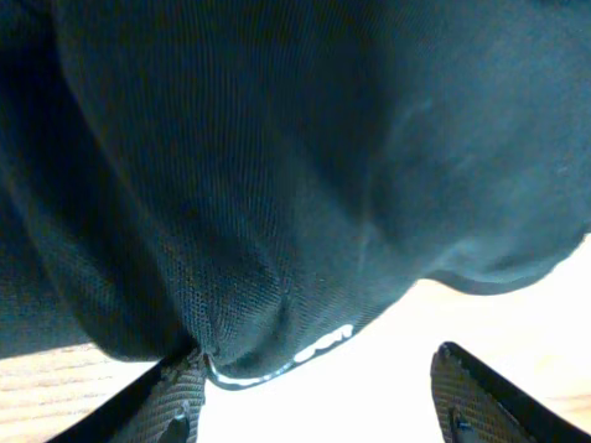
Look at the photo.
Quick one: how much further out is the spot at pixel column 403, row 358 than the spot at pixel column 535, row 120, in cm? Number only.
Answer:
4.2
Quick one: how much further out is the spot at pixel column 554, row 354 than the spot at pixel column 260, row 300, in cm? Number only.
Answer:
10.7
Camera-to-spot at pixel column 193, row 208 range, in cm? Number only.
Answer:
10.2
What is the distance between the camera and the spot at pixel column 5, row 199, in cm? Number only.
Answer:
10.4
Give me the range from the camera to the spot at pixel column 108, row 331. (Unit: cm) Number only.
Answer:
11.1
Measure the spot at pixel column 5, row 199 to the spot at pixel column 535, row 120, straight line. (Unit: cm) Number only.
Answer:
16.4
